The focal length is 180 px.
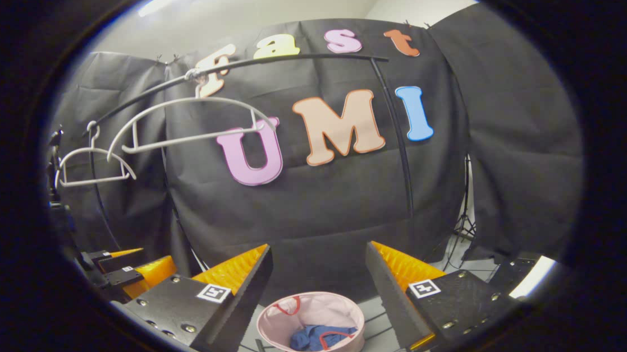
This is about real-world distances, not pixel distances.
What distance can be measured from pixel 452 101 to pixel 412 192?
636 mm

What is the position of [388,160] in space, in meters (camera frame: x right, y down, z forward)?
(0.327, -0.079, 0.735)

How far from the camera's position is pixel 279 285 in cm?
74.5

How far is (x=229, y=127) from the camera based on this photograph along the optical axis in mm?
731

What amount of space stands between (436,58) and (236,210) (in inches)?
58.01

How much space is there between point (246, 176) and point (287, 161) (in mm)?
196

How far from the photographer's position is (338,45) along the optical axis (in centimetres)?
68.3

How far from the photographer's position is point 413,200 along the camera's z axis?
0.743 m

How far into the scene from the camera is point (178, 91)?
0.679 meters

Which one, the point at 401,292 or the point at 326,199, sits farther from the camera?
the point at 326,199

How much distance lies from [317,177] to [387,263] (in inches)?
25.30

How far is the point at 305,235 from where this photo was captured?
2.415 feet

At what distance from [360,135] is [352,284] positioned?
2.724 ft

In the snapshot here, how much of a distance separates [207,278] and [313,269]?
2.584 feet

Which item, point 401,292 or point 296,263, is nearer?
point 401,292

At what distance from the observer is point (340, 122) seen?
0.700 m

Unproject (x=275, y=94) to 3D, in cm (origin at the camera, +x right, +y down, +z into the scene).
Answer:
(-16.5, -40.3, 69.7)

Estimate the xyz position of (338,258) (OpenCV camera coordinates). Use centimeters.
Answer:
(11.4, 43.1, 73.8)

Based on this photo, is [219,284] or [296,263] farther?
[296,263]

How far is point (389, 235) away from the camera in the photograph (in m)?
0.744

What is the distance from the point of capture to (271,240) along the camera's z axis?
2.412 feet
